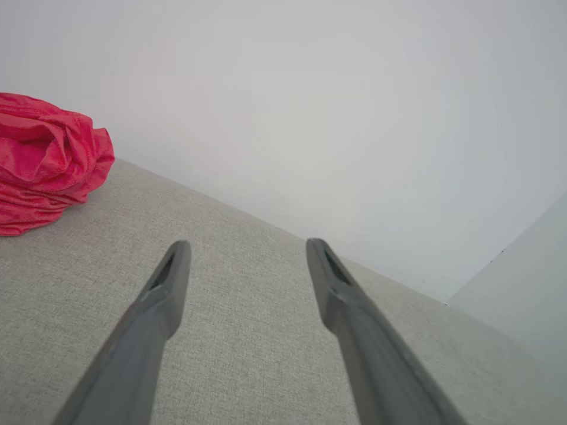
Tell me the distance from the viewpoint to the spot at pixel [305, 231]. approx. 70.2 centimetres
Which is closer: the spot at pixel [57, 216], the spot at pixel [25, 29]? the spot at pixel [57, 216]
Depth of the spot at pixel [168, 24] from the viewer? approx. 47.1 centimetres
